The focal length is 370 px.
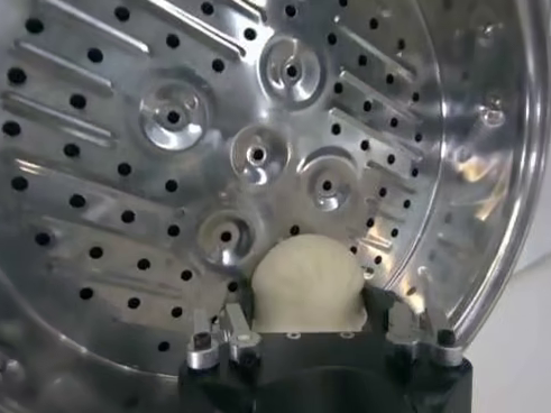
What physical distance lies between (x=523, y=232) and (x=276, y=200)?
0.15m

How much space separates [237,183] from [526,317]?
1.606 ft

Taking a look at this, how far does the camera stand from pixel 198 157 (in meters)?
0.20

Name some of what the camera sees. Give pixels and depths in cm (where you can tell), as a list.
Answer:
- baozi (308, 287)
- perforated tray (213, 168): 20.7 cm

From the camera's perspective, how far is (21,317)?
0.586 ft

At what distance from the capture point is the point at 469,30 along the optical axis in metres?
0.21

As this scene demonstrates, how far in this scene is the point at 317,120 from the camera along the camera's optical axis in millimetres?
225

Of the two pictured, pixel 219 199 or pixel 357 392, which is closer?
pixel 357 392

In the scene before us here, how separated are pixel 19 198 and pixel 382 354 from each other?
175 millimetres

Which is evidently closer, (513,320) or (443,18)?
(443,18)

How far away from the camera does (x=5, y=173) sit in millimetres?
170

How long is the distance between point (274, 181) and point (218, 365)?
11.1 cm

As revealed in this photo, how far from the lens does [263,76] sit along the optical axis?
0.21m

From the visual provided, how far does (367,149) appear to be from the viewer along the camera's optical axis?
0.24 m

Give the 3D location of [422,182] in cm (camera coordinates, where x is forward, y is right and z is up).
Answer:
(25.9, 10.5, 1.7)

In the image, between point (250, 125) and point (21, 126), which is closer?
point (21, 126)

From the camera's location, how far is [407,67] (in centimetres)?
24.1

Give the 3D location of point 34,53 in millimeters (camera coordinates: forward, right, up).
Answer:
(167, -105, 67)
